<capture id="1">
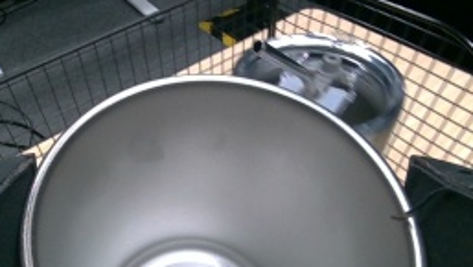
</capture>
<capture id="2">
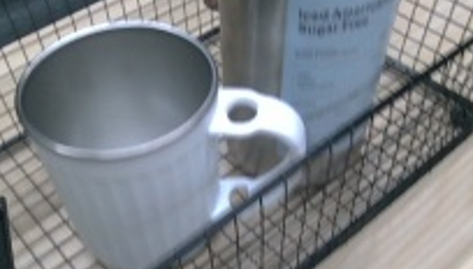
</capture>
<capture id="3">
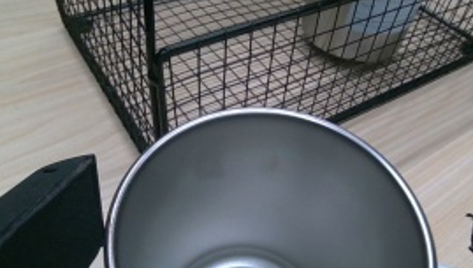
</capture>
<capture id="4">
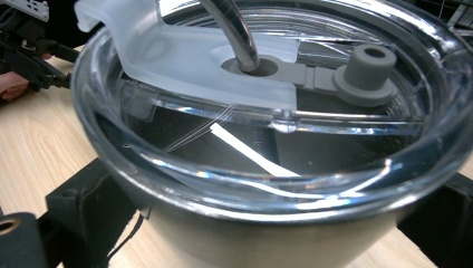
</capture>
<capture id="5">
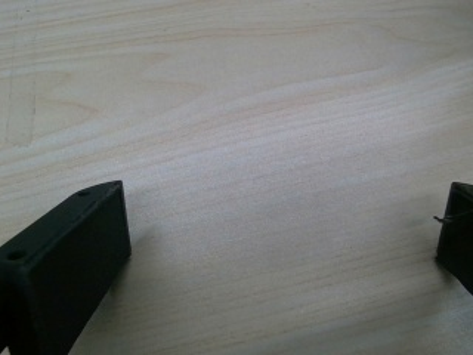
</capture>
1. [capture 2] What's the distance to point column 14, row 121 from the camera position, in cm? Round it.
About 36 centimetres from the camera.
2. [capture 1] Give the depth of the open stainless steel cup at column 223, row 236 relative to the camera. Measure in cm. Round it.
The depth is 12 centimetres.
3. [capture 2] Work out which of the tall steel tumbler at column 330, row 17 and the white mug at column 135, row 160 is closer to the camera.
The white mug, by the look of it.
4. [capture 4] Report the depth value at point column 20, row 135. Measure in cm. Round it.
Approximately 33 centimetres.
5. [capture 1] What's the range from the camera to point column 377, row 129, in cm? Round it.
It's roughly 19 centimetres from the lens.
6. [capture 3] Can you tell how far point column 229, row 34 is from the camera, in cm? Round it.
About 16 centimetres.
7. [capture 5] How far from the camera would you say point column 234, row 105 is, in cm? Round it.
It's 13 centimetres away.
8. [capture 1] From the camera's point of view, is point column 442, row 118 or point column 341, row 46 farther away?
Point column 442, row 118 lies farther out.
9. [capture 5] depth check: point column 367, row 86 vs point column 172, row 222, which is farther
Probably point column 367, row 86.
